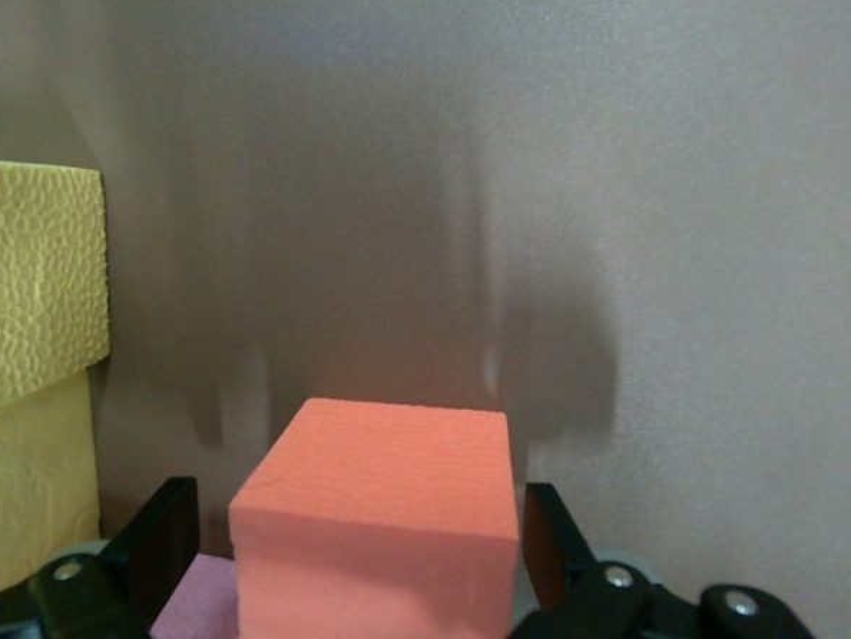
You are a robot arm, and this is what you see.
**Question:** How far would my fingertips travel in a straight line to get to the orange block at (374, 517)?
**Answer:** My estimate: 5.8 centimetres.

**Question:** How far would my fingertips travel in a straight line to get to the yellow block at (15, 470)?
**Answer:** My estimate: 9.6 centimetres.

